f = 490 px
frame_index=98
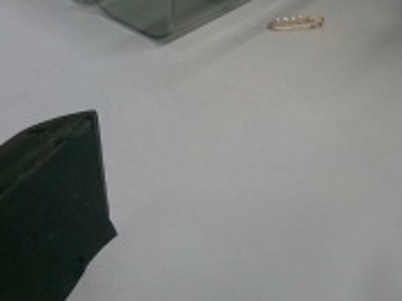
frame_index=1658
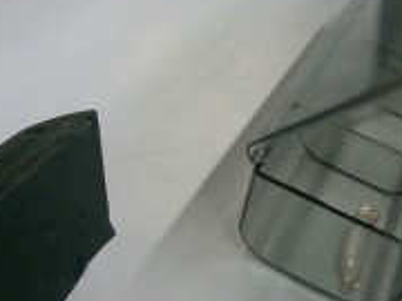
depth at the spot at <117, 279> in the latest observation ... 7 inches.
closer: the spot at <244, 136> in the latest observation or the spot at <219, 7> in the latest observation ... The spot at <244, 136> in the latest observation.
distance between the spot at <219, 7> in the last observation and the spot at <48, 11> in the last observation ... 4 inches.
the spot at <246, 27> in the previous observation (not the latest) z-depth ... 11 inches.
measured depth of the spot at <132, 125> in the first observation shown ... 9 inches.
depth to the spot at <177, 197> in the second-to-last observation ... 8 inches.
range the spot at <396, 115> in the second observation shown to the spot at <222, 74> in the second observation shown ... 4 inches.
